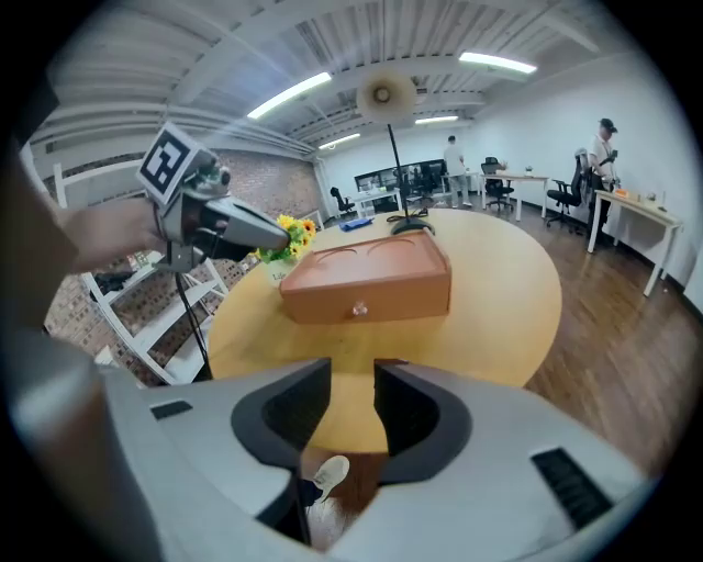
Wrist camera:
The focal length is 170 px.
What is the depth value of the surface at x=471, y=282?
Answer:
23.5 centimetres.
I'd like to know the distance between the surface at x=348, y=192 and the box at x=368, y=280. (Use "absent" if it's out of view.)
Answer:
552.3 centimetres.
